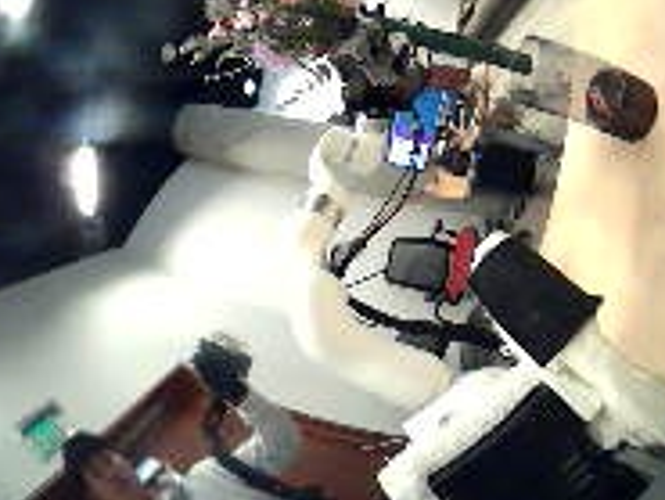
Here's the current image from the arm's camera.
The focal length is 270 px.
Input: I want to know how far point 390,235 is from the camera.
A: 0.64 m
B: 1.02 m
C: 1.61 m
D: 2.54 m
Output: D
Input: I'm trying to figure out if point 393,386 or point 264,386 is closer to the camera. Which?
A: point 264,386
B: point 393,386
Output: B
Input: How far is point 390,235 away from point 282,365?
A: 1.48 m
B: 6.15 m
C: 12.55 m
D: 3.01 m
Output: A
